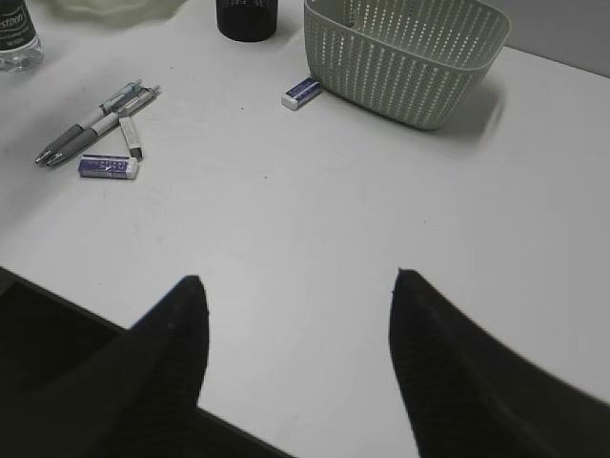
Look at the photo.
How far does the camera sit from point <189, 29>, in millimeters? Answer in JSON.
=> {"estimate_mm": 596}
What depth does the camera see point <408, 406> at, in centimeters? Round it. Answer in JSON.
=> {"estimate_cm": 11}
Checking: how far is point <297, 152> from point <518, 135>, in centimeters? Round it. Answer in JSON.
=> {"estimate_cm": 25}
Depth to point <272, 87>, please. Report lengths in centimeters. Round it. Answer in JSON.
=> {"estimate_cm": 54}
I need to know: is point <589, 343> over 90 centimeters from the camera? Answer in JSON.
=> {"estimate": false}
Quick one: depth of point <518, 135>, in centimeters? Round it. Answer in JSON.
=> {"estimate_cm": 52}
